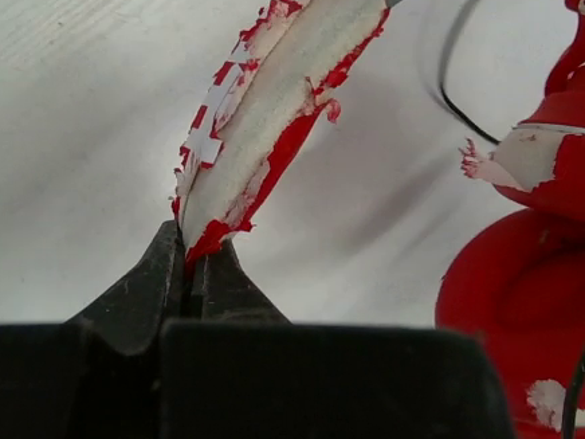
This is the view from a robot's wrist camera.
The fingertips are 4in off the table.
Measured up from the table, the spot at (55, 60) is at 0in.
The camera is 10in above the table.
